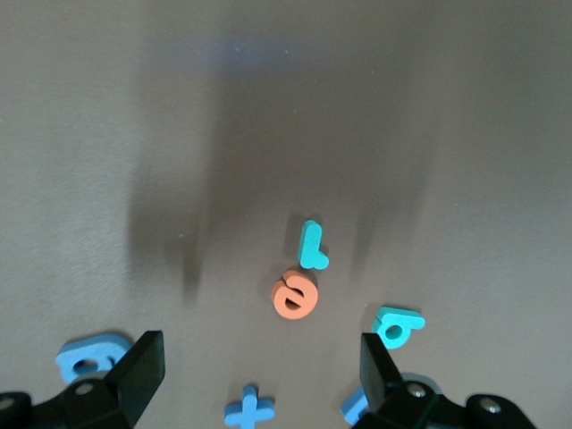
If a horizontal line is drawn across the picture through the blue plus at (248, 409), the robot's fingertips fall above it.
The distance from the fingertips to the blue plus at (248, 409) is 3 inches.
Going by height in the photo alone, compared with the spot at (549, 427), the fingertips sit higher.
